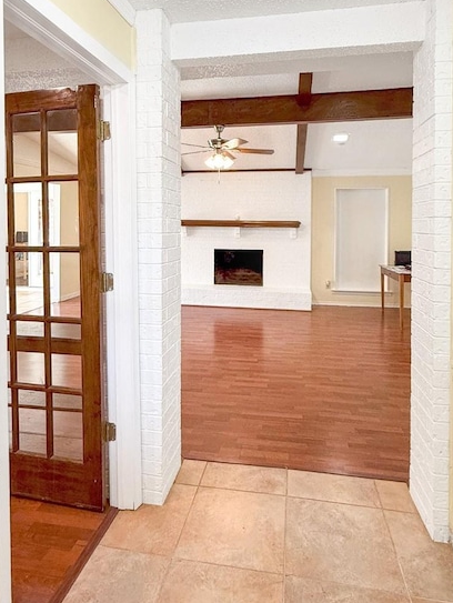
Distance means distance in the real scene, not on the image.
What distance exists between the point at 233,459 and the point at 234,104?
126 inches

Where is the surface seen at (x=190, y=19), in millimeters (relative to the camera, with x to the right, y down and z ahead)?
(-175, -1361, 2029)

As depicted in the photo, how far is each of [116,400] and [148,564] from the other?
2.28ft

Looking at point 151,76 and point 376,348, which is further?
point 376,348

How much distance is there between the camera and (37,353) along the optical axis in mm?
2182

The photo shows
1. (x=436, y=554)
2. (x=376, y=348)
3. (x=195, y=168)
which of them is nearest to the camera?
(x=436, y=554)

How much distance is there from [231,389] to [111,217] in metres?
2.16

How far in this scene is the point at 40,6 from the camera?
1.27 meters

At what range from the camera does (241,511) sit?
2.14 metres

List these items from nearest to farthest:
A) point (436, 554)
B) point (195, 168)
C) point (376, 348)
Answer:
point (436, 554)
point (376, 348)
point (195, 168)

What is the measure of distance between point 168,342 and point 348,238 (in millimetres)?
5990

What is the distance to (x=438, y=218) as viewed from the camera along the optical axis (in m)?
1.85

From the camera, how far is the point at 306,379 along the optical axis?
4030 mm

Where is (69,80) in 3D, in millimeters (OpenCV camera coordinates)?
(-772, -1087, 2067)

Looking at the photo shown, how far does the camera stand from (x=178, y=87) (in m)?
2.27

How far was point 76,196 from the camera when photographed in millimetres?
2021

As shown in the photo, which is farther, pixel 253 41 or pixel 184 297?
pixel 184 297

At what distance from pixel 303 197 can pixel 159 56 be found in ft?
18.3

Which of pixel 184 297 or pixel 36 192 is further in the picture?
pixel 184 297

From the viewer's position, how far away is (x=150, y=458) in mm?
2153

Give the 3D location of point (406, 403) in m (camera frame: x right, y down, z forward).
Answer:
(1.40, 0.78, 3.46)

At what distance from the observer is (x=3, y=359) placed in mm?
1182

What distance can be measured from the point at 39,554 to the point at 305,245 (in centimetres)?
618
